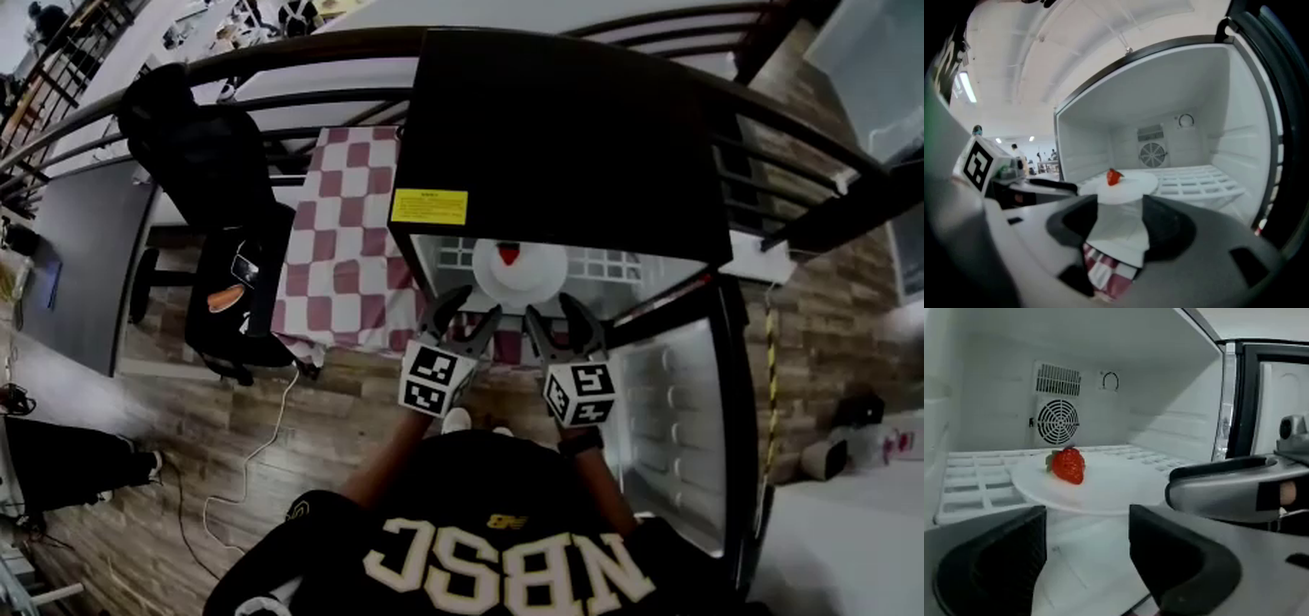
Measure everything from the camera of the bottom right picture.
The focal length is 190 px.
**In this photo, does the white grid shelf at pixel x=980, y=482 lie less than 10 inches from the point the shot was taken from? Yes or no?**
Yes

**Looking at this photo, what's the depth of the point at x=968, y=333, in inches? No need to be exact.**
Around 7 inches

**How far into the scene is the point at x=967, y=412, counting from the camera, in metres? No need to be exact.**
Around 0.21 metres

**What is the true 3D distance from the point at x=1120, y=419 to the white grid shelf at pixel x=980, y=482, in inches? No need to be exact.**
Around 13 inches

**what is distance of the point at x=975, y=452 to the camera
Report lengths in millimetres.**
Around 217 millimetres

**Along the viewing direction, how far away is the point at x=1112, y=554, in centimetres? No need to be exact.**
Around 38 centimetres

